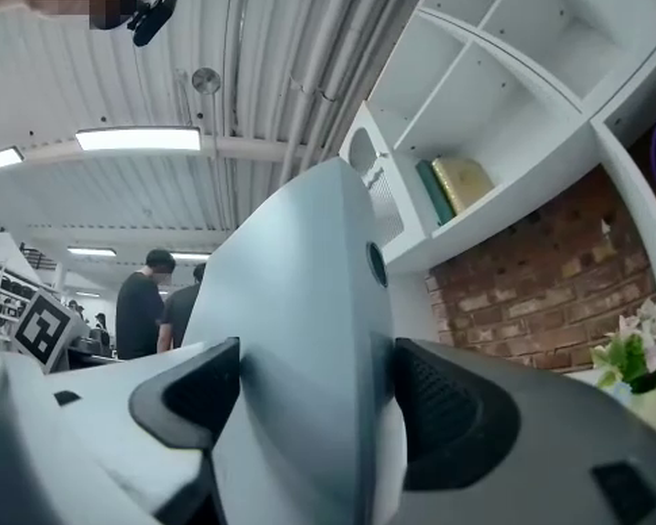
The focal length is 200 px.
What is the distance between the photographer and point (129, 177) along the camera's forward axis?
74.84 inches

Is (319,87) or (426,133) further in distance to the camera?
(319,87)

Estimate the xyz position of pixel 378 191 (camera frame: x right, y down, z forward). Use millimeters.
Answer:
(182, -252, 700)

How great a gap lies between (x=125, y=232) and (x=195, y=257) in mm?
1538

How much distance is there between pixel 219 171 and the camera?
2125 millimetres

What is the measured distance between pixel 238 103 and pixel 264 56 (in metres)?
0.510

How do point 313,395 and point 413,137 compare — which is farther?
point 413,137

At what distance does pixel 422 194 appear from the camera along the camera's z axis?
553 mm

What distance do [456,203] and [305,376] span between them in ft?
1.936

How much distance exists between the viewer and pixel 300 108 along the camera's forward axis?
1.261 meters

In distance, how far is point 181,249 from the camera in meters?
3.549

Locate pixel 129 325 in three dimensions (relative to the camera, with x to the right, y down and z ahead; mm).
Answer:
(-1285, 446, 984)

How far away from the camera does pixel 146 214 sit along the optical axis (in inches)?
105.71

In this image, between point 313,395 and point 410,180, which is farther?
point 410,180

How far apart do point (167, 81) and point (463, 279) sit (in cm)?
248.9

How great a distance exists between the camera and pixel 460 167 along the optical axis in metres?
0.537

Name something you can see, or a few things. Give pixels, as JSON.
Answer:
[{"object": "box", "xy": [298, 298]}]

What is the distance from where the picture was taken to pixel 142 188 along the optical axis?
214.4 cm
